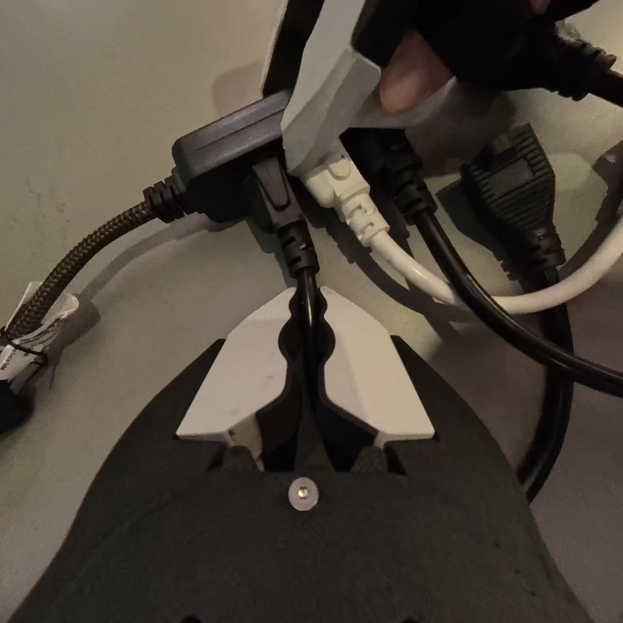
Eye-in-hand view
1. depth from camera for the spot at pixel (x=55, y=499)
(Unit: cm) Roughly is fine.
15 cm
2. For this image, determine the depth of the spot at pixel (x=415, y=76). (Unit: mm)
88 mm
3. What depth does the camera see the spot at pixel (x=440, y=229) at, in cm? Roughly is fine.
11 cm
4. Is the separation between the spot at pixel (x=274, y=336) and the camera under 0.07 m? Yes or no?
no
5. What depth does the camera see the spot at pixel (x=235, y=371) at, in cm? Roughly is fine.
8 cm
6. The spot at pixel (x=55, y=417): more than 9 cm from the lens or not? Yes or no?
yes
